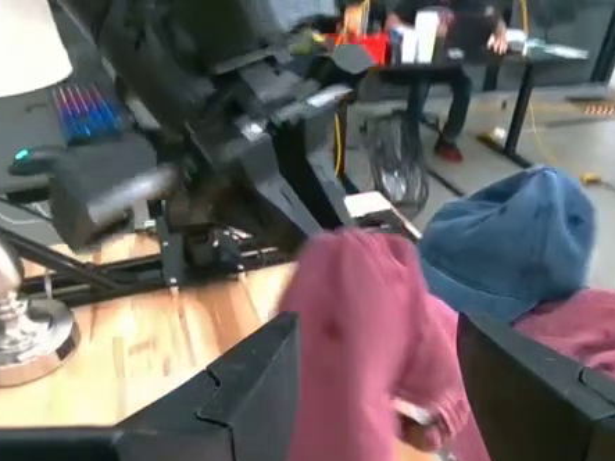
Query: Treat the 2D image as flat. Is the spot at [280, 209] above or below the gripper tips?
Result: above
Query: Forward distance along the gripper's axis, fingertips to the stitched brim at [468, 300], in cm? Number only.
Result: 29.1
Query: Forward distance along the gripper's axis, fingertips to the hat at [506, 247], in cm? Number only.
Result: 28.5
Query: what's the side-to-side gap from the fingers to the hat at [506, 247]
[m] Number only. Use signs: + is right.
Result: 0.135
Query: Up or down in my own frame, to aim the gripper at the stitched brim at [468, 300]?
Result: down
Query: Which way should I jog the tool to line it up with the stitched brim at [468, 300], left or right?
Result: right
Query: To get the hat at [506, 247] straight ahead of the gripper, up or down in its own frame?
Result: down
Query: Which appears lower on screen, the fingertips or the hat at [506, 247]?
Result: the fingertips
